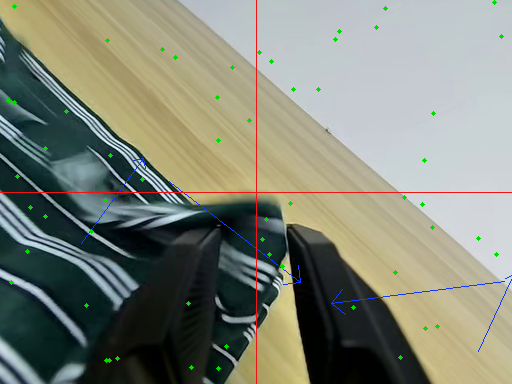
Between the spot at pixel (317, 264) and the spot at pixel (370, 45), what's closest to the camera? the spot at pixel (317, 264)
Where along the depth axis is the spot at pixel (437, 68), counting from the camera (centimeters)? 37 centimetres
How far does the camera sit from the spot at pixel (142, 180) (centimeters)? 18 centimetres
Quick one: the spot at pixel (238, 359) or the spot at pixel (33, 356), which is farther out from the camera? the spot at pixel (238, 359)
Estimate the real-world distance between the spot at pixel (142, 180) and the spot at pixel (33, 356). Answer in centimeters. 11 centimetres
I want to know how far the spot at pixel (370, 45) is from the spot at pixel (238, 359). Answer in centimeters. 46 centimetres
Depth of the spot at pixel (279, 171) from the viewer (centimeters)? 30 centimetres
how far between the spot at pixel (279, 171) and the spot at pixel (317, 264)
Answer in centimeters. 24 centimetres
